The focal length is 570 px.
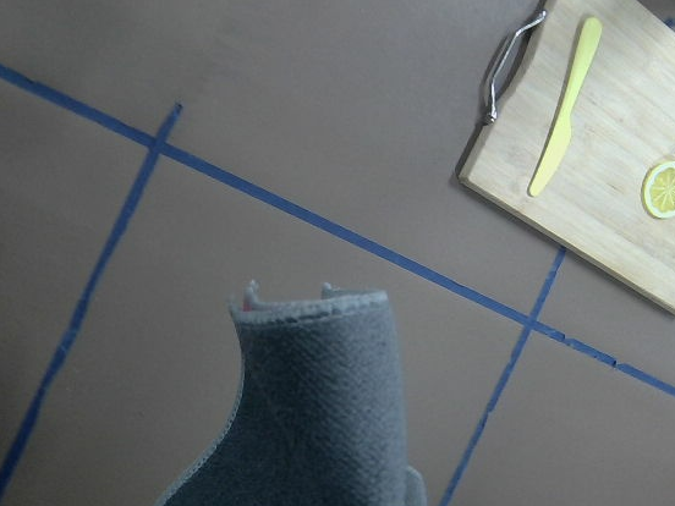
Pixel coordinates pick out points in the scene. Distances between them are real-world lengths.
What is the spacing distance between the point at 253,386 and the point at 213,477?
3.8 cm

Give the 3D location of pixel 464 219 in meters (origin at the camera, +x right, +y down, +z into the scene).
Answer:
(0.121, -0.032, 0.547)

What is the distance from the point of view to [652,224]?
0.602m

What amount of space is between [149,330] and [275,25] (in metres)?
0.273

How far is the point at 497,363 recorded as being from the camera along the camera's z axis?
580mm

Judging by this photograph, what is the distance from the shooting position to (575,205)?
22.42 inches

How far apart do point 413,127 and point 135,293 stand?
283mm

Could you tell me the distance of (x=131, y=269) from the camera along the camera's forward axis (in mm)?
460

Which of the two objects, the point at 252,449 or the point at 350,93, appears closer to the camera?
the point at 252,449

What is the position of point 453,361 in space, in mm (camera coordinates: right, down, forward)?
(115, 107, 563)

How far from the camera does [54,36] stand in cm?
42.3

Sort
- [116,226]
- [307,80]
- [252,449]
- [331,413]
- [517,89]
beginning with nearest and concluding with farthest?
1. [331,413]
2. [252,449]
3. [116,226]
4. [307,80]
5. [517,89]

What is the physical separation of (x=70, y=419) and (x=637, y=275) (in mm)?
568

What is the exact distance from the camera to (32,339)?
17.45 inches

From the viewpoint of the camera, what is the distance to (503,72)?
0.538 meters

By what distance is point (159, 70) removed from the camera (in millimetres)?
448

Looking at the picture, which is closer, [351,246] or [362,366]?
[362,366]

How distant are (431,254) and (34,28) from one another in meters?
0.374

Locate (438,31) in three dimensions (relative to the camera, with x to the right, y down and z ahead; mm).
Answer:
(90, -199, 516)

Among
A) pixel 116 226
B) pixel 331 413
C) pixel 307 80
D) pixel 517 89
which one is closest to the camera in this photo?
pixel 331 413

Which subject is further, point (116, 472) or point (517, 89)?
point (517, 89)

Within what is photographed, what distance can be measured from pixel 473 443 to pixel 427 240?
22.0cm

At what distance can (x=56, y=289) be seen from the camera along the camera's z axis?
444 mm
